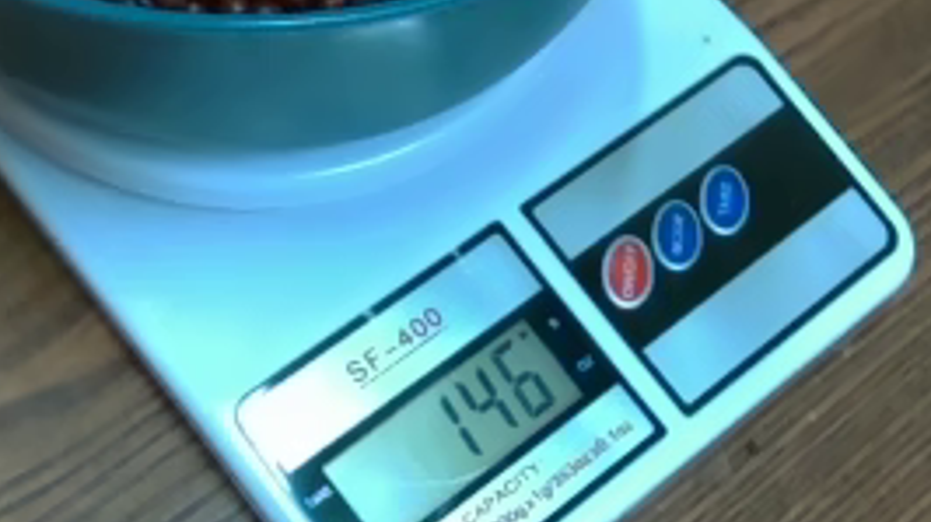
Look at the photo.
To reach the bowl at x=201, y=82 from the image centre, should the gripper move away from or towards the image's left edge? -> towards
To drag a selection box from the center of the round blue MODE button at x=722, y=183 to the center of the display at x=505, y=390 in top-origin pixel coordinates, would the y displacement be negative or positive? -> positive
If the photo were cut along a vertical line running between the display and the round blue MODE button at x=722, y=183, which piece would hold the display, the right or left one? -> left
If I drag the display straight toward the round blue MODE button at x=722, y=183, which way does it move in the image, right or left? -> right
